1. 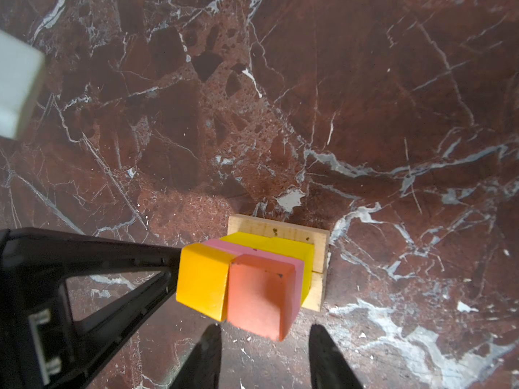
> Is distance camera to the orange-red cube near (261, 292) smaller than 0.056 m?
Nope
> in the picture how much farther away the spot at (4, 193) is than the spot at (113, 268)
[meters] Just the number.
0.268
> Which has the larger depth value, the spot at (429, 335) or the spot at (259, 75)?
spot at (259, 75)
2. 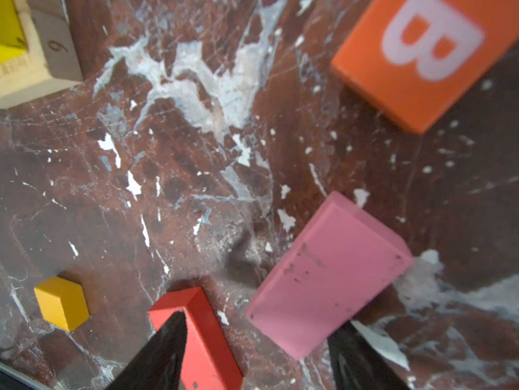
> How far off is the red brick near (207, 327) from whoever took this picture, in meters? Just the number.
0.114
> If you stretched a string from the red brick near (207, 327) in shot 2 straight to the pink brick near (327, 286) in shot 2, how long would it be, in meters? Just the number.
0.073
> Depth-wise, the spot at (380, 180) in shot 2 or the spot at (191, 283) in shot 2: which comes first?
spot at (380, 180) in shot 2
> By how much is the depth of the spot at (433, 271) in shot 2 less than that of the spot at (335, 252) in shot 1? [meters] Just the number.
0.092
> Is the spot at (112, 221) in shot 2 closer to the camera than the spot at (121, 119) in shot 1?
Yep
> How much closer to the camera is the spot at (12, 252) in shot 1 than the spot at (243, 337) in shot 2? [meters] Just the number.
0.029
